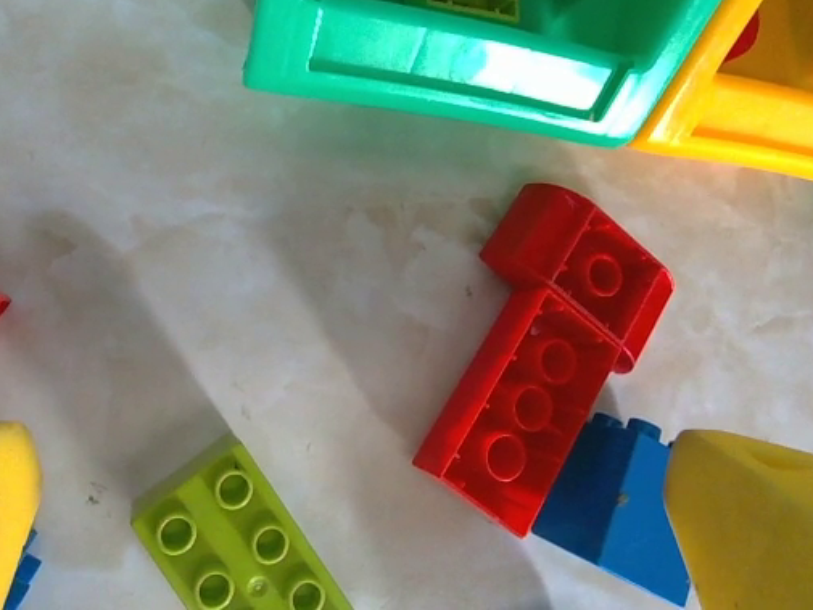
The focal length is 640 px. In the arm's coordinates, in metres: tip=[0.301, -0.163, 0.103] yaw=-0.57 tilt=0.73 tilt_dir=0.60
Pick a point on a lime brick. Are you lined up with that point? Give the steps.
Lime brick: at (245, 538)
Going straight down, the gripper lands at: (241, 413)
Gap right in the image: about -0.001 m
Gap up in the image: about -0.028 m
Image right, in the arm's axes = (cos(yaw), sin(yaw)) = (cos(-0.57), sin(-0.57)) = (0.842, -0.540)
Image up, in the arm's axes = (-sin(yaw), cos(yaw)) = (0.540, 0.842)
Move = gap right * image right + gap up * image up = -0.001 * (0.842, -0.540) + (-0.028) * (0.540, 0.842) = (-0.016, -0.023) m
New position = tip + move = (0.301, -0.163) + (-0.016, -0.023) = (0.285, -0.186) m
Length of the move = sqrt((-0.016)^2 + (-0.023)^2) = 0.028 m
Lined up (within 0.02 m)? 0.028 >= 0.02, so no
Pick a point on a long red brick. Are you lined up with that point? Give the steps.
Long red brick: at (527, 393)
Going straight down, the gripper lands at: (241, 413)
Gap right in the image: about 0.079 m
Gap up in the image: about 0.006 m
Image right, in the arm's axes = (cos(yaw), sin(yaw)) = (cos(-0.57), sin(-0.57)) = (0.842, -0.540)
Image up, in the arm's axes = (-sin(yaw), cos(yaw)) = (0.540, 0.842)
Move = gap right * image right + gap up * image up = 0.079 * (0.842, -0.540) + 0.006 * (0.540, 0.842) = (0.070, -0.038) m
New position = tip + move = (0.301, -0.163) + (0.070, -0.038) = (0.371, -0.201) m
Length of the move = sqrt(0.070^2 + (-0.038)^2) = 0.080 m
Lined up (within 0.02 m)? 0.080 >= 0.02, so no
